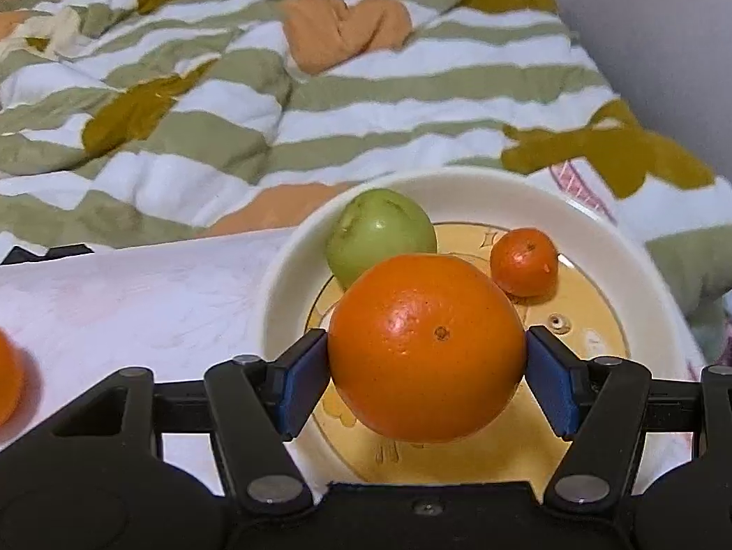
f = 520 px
- If this photo were printed on thin paper and held up to a light, would the green apple look to the right or left of the small tangerine near <523, 262> when seen from the front?
= left
- After turning the image a quarter turn clockwise, would the green apple sit below or above the small tangerine near <523, 262>?
= above
